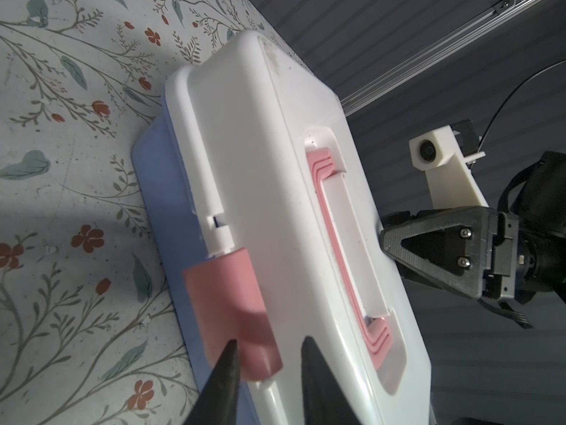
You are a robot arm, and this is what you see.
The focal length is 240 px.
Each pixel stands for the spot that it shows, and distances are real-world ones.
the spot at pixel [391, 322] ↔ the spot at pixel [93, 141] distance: 24.1 centimeters
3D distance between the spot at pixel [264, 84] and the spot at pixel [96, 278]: 14.5 centimeters
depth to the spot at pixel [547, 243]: 23.3 centimeters
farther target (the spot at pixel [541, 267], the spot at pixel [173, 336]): the spot at pixel [541, 267]
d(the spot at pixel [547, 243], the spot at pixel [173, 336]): 32.9 centimeters
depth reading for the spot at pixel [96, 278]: 14.3 centimeters
